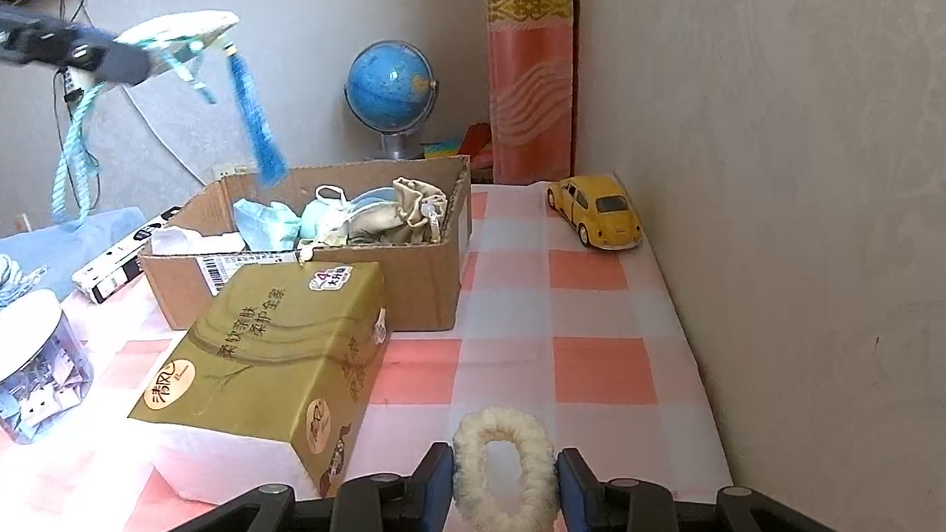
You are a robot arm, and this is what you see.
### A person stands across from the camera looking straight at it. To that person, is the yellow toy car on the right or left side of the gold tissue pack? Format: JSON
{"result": "left"}

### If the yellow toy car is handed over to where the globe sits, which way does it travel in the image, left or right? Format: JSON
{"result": "left"}

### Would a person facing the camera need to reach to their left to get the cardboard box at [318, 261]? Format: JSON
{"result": "no"}

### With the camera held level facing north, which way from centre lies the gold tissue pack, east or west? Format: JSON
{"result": "west"}

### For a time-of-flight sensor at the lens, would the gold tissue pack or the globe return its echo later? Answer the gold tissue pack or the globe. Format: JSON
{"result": "the globe"}

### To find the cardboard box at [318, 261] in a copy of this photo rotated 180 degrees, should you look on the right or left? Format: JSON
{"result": "right"}

